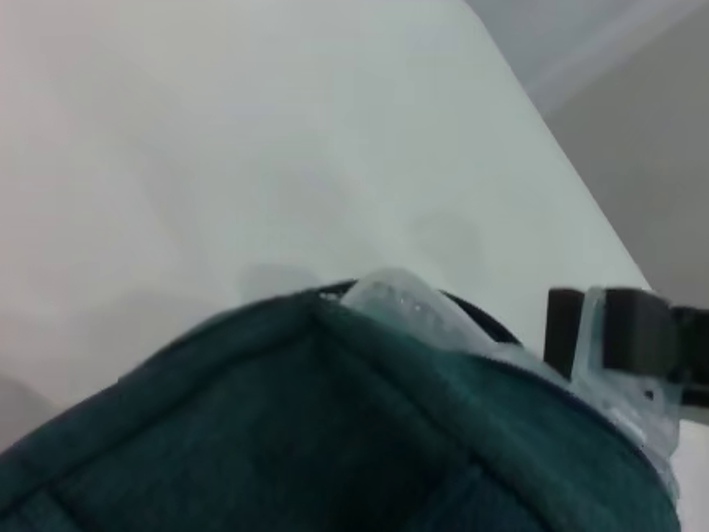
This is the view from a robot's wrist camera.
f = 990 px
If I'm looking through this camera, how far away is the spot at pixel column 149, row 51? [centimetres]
Close to 49.4 centimetres.
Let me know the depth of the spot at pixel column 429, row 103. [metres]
Roughly 0.705 metres from the viewpoint.
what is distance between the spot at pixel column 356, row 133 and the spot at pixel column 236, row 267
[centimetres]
Just about 17.4 centimetres.
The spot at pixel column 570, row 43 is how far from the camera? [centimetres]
About 115.9 centimetres from the camera.
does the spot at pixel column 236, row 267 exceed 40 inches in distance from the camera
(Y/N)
N.
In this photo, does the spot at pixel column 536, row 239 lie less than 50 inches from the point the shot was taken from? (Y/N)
Y.
